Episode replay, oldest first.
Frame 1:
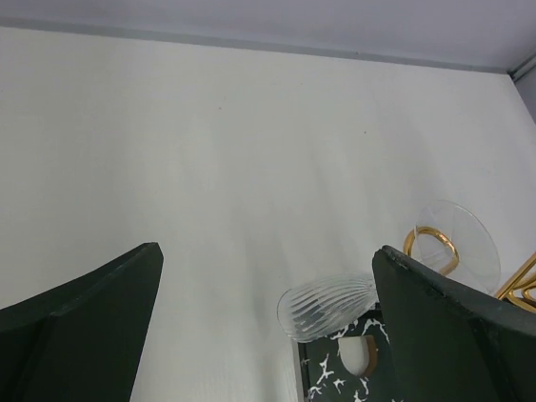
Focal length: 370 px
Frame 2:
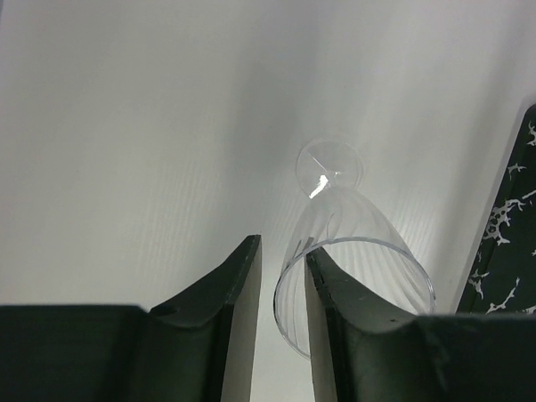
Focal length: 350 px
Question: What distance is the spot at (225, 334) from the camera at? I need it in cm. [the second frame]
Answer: 6.3 cm

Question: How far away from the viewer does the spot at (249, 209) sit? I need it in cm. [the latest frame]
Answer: 32.3 cm

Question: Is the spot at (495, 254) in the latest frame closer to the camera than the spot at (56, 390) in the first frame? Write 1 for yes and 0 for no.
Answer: 0

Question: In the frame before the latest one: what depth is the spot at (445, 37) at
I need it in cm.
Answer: 74.5 cm

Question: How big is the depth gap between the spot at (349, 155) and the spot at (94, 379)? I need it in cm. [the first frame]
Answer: 50.1 cm

